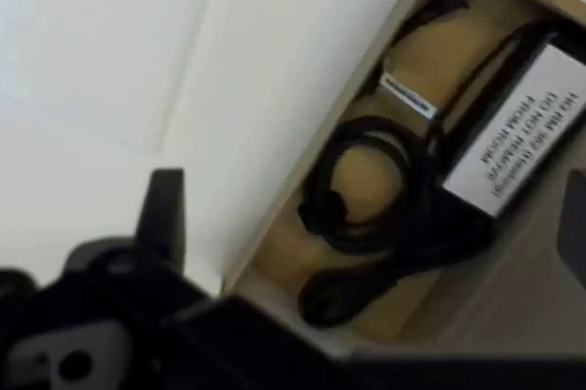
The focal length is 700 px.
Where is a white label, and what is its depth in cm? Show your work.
Pixel: (558, 87)
Edges: (469, 202), (578, 60)
Size in the image = √((578 − 469)² + (202 − 60)²) = 179 px
Real size ≈ 9.7 cm
Depth = focal length × real size / size in the image = 700 × 9.7 / 179 = 37.9 cm
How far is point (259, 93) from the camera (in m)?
0.425
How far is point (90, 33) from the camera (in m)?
0.417
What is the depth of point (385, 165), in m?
0.429
